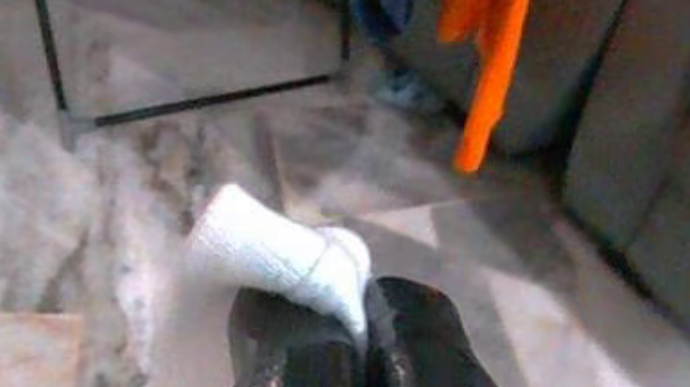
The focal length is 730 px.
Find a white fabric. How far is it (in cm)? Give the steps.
Pixel: (242, 244)
Edge pixels: (197, 221), (363, 292)
Apparent span = √((363 - 197)² + (292 - 221)²) = 181 px
Physical span ≈ 2.2 cm
Distance = focal length × physical span / apparent span = 730 × 2.2 / 181 = 8.9 cm
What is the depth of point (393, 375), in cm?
7.0
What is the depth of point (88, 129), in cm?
115.2
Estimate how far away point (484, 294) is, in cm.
105.2
